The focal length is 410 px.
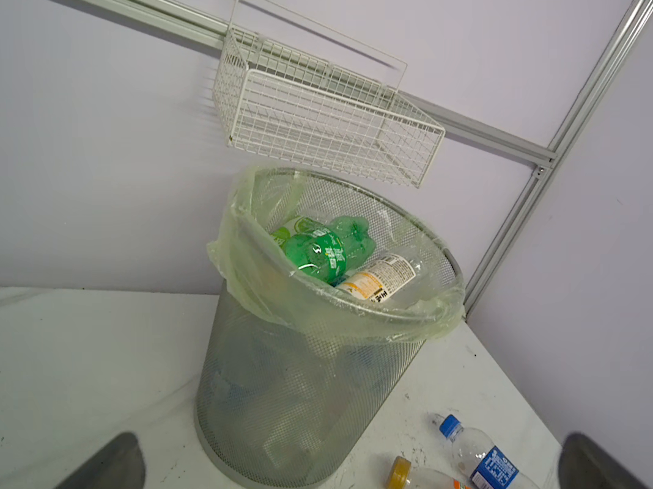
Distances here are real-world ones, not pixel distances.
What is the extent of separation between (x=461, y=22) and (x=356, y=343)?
0.52m

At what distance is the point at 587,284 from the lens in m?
0.78

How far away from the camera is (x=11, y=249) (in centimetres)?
59.5

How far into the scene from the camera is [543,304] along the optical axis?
0.86 m

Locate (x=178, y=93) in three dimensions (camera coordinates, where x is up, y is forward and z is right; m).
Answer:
(0.189, 0.554, -0.194)

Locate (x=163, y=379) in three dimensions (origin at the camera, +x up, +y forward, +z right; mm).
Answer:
(-162, 563, -209)

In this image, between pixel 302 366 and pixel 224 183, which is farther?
pixel 224 183

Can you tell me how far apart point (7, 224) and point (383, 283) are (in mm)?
507

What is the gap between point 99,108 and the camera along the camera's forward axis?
53.4 centimetres

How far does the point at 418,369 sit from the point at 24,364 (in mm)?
581

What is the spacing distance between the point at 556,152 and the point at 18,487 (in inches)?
37.69

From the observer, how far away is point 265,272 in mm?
352

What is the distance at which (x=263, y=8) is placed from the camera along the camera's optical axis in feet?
1.71

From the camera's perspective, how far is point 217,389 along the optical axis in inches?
18.45

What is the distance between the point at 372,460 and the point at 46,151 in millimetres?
568

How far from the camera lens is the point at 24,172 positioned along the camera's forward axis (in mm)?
547

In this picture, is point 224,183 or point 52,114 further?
point 224,183

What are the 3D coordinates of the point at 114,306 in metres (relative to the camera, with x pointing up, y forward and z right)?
(-0.082, 0.629, -0.304)

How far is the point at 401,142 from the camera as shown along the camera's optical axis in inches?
27.82

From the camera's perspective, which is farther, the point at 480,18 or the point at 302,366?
the point at 480,18

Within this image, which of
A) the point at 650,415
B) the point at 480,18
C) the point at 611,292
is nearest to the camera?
the point at 480,18

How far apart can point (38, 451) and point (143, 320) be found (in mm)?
203

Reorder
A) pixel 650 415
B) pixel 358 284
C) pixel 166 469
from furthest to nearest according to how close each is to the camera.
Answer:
pixel 650 415 → pixel 166 469 → pixel 358 284
